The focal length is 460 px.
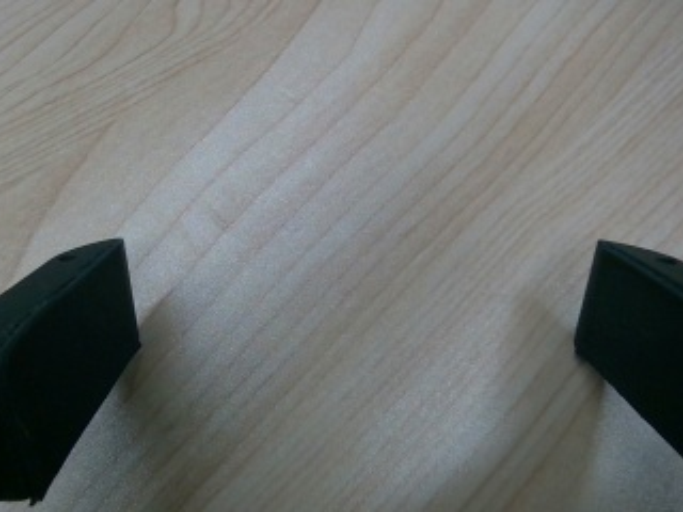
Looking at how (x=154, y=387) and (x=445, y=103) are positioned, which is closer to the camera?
(x=154, y=387)

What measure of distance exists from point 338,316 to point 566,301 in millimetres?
49

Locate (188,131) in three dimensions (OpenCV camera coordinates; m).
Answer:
(-0.039, -0.032, 0.116)

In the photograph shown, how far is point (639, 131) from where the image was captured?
0.122 meters

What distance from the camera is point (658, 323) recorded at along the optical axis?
71mm

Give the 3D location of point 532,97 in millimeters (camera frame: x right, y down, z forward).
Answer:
(50, -42, 125)

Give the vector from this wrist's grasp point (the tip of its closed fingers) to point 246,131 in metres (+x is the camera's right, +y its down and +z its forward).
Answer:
(-0.028, -0.034, 0.005)

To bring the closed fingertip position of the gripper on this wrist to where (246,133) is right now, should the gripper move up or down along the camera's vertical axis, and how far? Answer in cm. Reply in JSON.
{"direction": "up", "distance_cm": 3.3}

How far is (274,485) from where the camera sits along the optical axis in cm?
8.4

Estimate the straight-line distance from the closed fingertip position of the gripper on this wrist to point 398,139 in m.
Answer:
0.033

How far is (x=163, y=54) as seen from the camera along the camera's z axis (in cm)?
12.7

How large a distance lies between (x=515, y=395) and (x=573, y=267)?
0.107 ft

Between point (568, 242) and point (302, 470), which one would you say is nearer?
point (302, 470)

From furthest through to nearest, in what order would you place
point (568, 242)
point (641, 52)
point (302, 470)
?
point (641, 52) → point (568, 242) → point (302, 470)

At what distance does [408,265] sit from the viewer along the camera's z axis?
0.104 m

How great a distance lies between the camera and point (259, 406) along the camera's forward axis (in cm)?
9.0

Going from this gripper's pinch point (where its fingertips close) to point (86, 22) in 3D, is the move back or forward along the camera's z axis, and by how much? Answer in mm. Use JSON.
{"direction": "forward", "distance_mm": 19}

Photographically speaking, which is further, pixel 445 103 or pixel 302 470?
pixel 445 103

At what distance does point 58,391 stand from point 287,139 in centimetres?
7.8

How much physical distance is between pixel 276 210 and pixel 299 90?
0.037 m

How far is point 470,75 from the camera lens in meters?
0.128

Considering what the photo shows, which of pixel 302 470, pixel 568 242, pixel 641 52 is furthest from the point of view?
pixel 641 52

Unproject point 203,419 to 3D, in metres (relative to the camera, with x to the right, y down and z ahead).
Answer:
(-0.027, 0.032, 0.088)

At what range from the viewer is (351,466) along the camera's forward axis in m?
0.087

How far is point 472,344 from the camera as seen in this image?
9.7 cm

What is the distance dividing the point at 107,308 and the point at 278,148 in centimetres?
6.0
